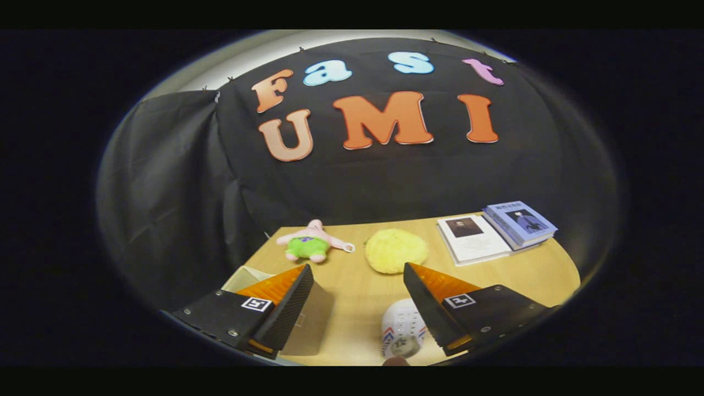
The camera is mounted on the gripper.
What distance is the spot at pixel (434, 245) from the camera at? -> ~475 millimeters.
How far is it from the spot at pixel (321, 257) over to the spot at pixel (325, 277)? -> ~71 millimeters.
How far is the spot at pixel (215, 208) from me, looking through this camera? -> ~664 millimeters.
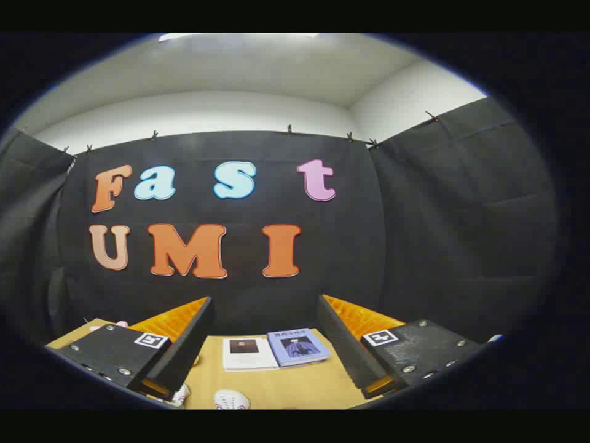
What distance is the spot at pixel (140, 307) from the camera at? -> ~549 millimeters.
How far is it from the spot at pixel (244, 327) over to the spot at pixel (230, 217)? -> ~475 millimeters.
How far is the spot at pixel (241, 318) from me, looking through this camera? -> ~682 millimeters.
